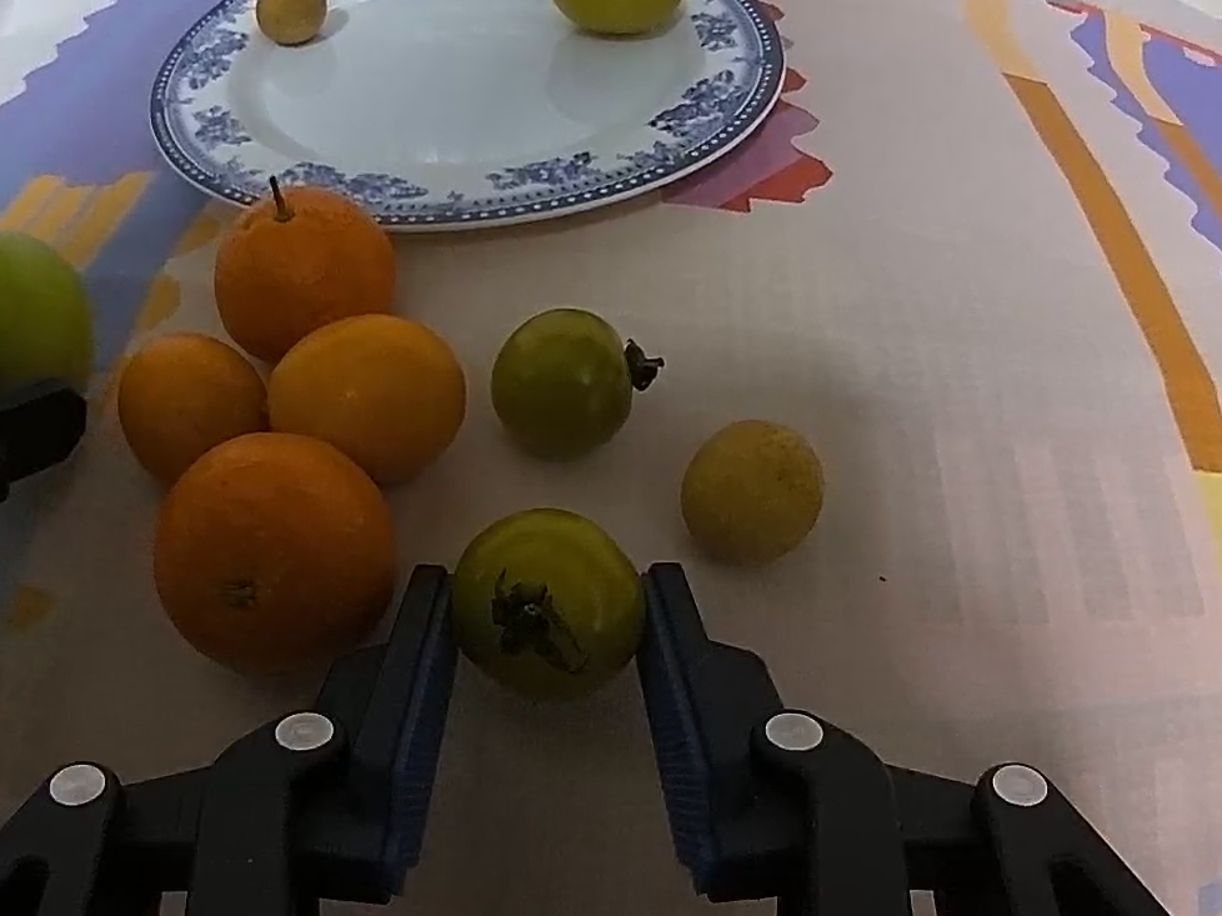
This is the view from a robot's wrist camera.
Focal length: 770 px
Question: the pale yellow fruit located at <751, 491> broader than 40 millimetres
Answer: No

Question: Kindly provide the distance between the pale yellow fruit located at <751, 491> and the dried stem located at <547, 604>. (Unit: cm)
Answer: 5

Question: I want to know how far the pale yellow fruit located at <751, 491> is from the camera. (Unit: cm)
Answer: 13

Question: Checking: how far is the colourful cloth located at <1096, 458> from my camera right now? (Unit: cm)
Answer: 15

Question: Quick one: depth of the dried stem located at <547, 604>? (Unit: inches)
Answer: 4

